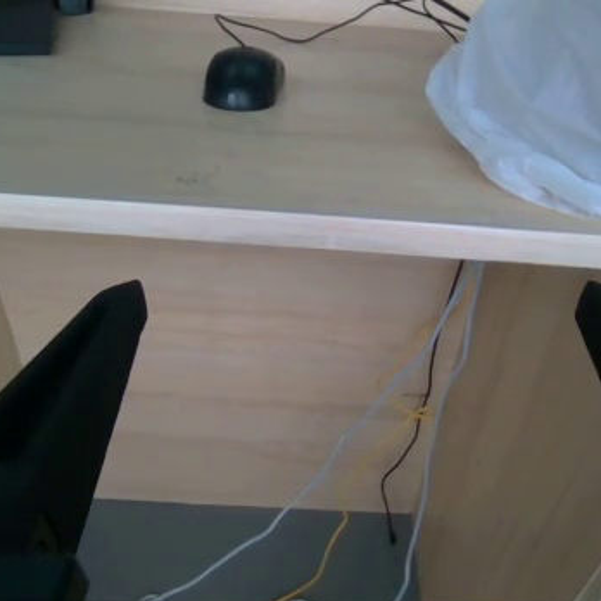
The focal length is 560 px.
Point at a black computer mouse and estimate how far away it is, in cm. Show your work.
Position in the image: (246, 75)
Opposite edges: (206, 78), (284, 78)
Size in pixels = 284 - 206 = 78 px
Physical size ≈ 5.4 cm
Distance = focal length * physical size / size in pixels = 560 * 5.4 / 78 = 38.8 cm
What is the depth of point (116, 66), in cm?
43.4
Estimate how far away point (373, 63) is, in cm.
48.4
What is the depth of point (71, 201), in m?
0.269
